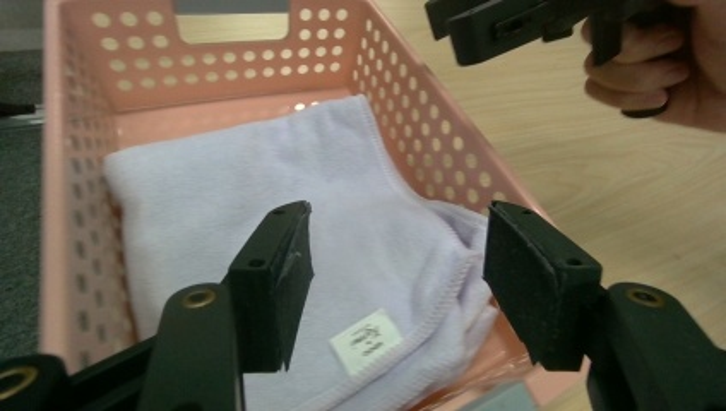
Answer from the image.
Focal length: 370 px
The small white label is roughly 0.8 in across.
From the towel @ (399, 295) to the small white label @ (362, 345) it is 1.4 in.
Taking its longest dimension, the small white label measures about 1.3 in.
The towel is at a depth of 8.4 in.
Looking through the camera, the small white label is about 7.7 in away.
